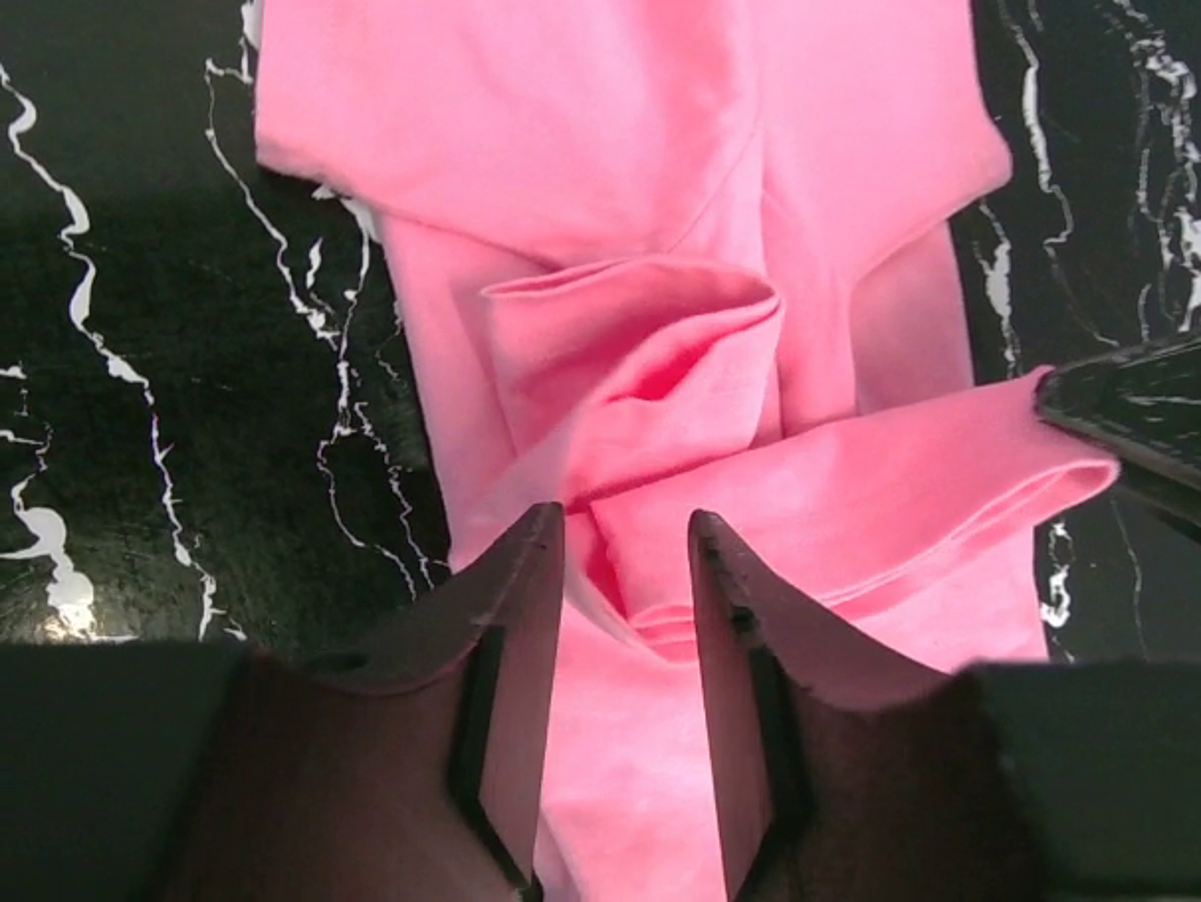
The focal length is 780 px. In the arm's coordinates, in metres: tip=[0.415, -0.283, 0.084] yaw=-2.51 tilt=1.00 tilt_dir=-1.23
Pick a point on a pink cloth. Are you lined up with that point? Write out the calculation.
Pink cloth: pixel (662, 179)
Where the gripper would land if it went straight down: (525, 519)
Error right in the image ≈ 0.032 m
Error up in the image ≈ 0.094 m
Image right, in the arm's axes = (cos(yaw), sin(yaw)) = (cos(-2.51), sin(-2.51)) = (-0.807, -0.590)
Image up, in the arm's axes = (-sin(yaw), cos(yaw)) = (0.590, -0.807)
Move = error right * image right + error up * image up = 0.032 * (-0.807, -0.590) + 0.094 * (0.590, -0.807) = (0.030, -0.095) m
New position = tip + move = (0.415, -0.283) + (0.030, -0.095) = (0.445, -0.378) m
Length of the move = sqrt(0.030^2 + (-0.095)^2) = 0.100 m
Lined up (within 0.02 m)? 0.100 >= 0.02, so no
